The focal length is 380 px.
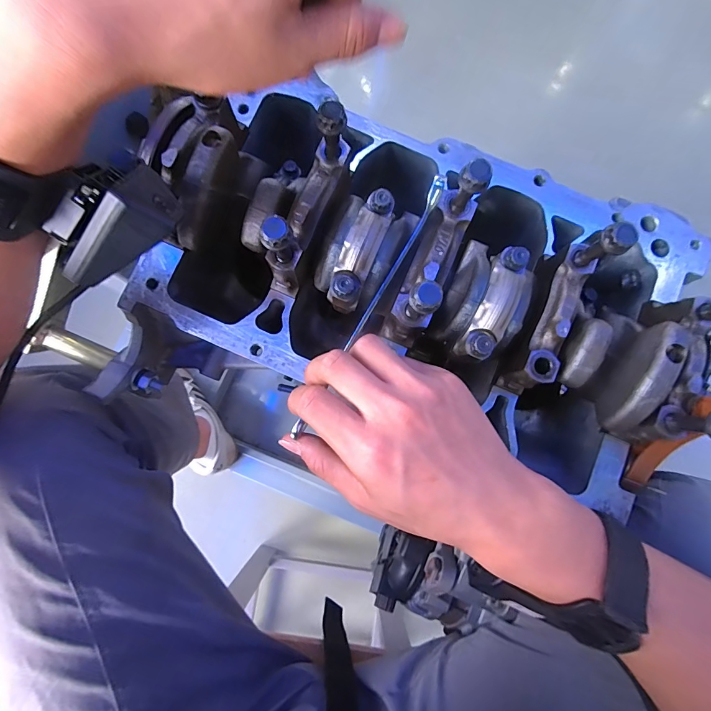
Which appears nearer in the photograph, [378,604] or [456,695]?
[456,695]

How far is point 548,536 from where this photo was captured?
7.61 inches

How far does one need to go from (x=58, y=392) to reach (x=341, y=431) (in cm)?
22.9

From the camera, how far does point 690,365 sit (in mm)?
234

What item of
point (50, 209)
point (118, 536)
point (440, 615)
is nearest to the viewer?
point (50, 209)

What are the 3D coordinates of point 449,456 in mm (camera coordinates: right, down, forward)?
(47, 50, 190)

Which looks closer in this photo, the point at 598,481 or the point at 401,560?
the point at 598,481

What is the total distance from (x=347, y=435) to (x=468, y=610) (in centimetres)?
31.9

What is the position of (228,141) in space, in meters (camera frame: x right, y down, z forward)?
(-0.077, -0.130, 0.232)

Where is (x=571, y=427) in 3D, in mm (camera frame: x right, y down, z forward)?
(179, 59, 316)

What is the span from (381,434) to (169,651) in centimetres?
28.0

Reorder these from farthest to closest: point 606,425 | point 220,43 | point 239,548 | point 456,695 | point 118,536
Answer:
1. point 239,548
2. point 456,695
3. point 118,536
4. point 606,425
5. point 220,43

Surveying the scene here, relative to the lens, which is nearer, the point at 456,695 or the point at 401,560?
the point at 456,695

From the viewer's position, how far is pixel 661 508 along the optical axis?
265 millimetres

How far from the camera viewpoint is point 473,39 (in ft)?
3.785

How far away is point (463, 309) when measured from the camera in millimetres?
230

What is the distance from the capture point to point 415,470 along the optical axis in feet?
0.602

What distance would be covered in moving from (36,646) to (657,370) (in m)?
0.430

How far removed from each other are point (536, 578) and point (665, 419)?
13.2 cm

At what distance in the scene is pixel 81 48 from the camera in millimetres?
123

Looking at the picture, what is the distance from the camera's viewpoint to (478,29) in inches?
45.27

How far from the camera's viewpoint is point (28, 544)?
24.5cm

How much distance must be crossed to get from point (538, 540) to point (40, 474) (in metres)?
0.304
